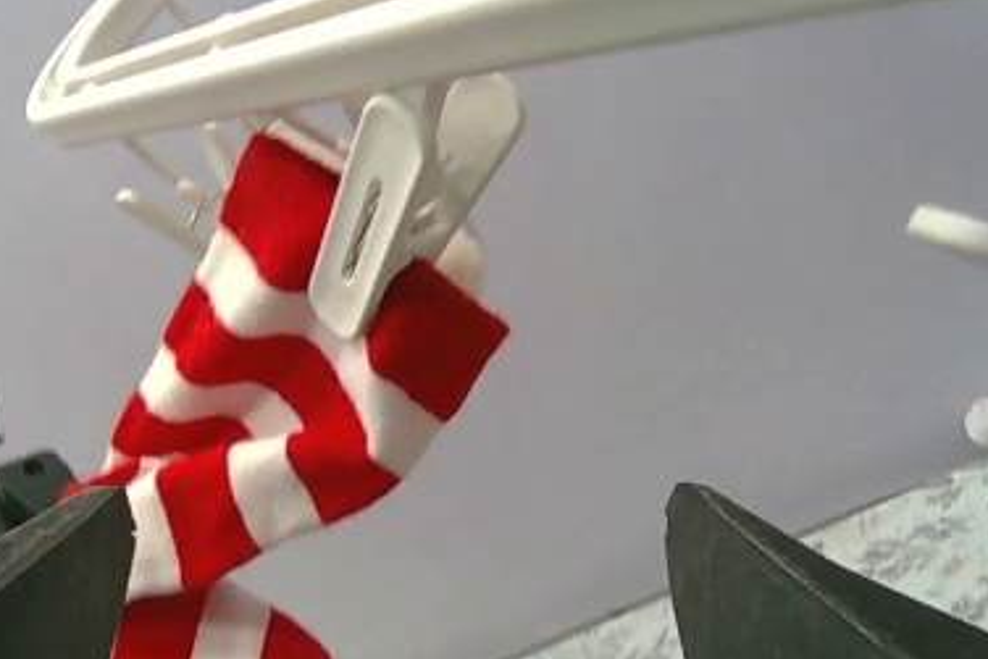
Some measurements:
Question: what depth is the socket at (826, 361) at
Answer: socket not visible

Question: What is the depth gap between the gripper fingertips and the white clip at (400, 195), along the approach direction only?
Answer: 2.1in

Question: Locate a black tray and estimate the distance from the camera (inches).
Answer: not in this picture

